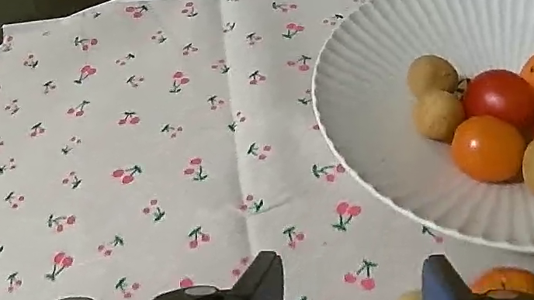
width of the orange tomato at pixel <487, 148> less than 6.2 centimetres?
yes
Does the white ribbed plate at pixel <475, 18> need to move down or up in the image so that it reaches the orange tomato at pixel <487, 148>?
down
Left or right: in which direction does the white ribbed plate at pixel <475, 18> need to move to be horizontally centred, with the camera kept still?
left
